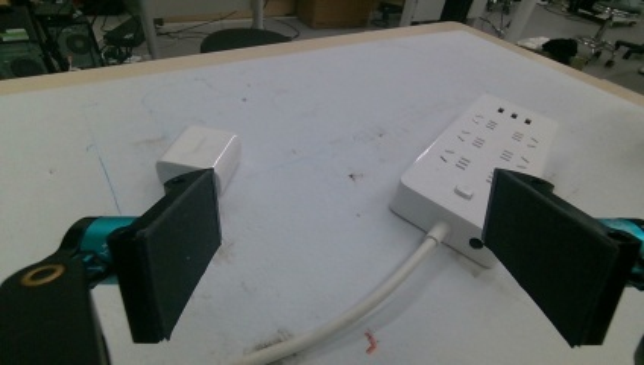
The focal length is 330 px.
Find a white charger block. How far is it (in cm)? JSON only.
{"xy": [207, 148], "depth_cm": 24.1}
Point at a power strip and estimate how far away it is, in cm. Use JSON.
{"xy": [500, 136], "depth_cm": 30.4}
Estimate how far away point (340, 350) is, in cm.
16.9
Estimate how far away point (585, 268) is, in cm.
6.7
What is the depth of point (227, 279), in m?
0.193
